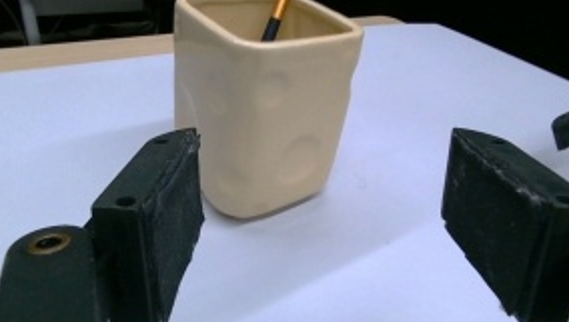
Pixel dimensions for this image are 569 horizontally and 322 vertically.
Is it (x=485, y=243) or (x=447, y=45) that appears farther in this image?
(x=447, y=45)

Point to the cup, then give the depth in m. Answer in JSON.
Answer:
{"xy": [269, 101], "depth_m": 0.206}

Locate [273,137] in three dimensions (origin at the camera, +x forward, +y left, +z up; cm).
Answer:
(22.2, 0.5, 1.2)

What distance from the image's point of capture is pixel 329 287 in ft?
0.756

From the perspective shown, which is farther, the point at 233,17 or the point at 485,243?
the point at 233,17

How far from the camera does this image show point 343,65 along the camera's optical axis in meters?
0.224

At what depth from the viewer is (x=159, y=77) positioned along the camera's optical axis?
15.84 inches

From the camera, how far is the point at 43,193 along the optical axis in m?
0.260

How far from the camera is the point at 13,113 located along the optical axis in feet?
1.066

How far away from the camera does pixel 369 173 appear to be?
1.053ft

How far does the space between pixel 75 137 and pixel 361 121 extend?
0.751 ft

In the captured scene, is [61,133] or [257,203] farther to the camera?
[61,133]

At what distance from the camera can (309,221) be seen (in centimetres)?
27.1

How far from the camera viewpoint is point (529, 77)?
0.533 m

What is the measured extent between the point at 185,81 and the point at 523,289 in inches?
7.83

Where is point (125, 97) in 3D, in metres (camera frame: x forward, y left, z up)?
(0.365, 0.132, 0.053)

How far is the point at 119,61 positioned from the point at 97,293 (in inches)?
15.68

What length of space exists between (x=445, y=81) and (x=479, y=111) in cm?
6.8
